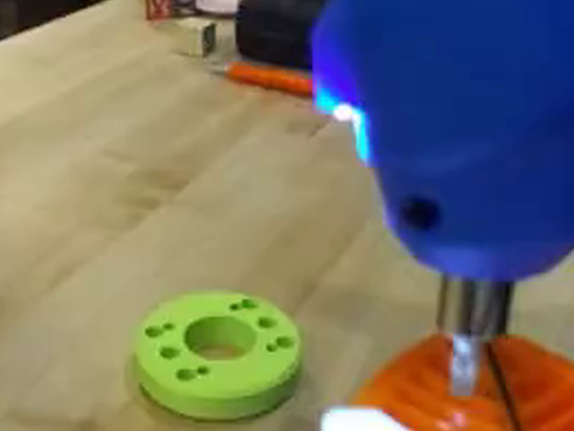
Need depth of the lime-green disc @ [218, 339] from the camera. 43.7 cm.
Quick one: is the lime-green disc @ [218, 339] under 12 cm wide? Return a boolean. True
